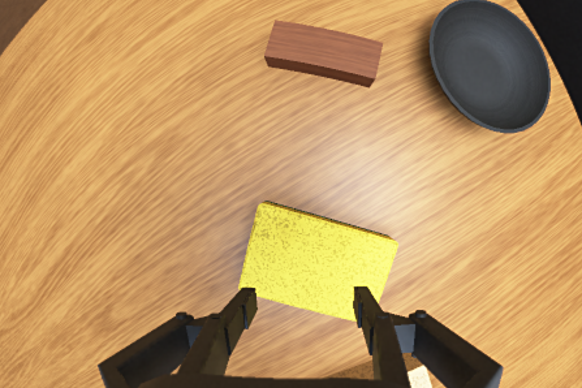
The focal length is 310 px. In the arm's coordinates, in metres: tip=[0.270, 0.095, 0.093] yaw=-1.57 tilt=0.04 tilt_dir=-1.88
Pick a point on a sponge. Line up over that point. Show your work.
Sponge: pixel (314, 259)
Going straight down, the gripper lands at: (306, 266)
Offset right in the picture ≈ 0.006 m
Offset up in the picture ≈ 0.004 m
Picture right, in the arm's axes = (cos(yaw), sin(yaw)) = (cos(-1.57), sin(-1.57)) = (0.001, -1.000)
Picture up, in the arm's axes = (-sin(yaw), cos(yaw)) = (1.000, 0.001)
Move = offset right · picture right + offset up · picture up = 0.006 · (0.001, -1.000) + 0.004 · (1.000, 0.001) = (0.004, -0.006) m
New position = tip + move = (0.270, 0.095) + (0.004, -0.006) = (0.274, 0.089) m
Distance to move = √(0.004² + (-0.006)²) = 0.007 m
Lined up already (within 0.02 m)? 0.007 < 0.02, so yes
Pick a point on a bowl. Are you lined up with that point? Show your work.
Bowl: pixel (490, 65)
Going straight down, the gripper lands at: (306, 266)
Offset right in the picture ≈ 0.158 m
Offset up in the picture ≈ 0.162 m
Picture right, in the arm's axes = (cos(yaw), sin(yaw)) = (cos(-1.57), sin(-1.57)) = (0.001, -1.000)
Picture up, in the arm's axes = (-sin(yaw), cos(yaw)) = (1.000, 0.001)
Move = offset right · picture right + offset up · picture up = 0.158 · (0.001, -1.000) + 0.162 · (1.000, 0.001) = (0.162, -0.158) m
New position = tip + move = (0.270, 0.095) + (0.162, -0.158) = (0.432, -0.063) m
Distance to move = √(0.162² + (-0.158)²) = 0.226 m
Lined up (within 0.02 m)? 0.226 ≥ 0.02, so no
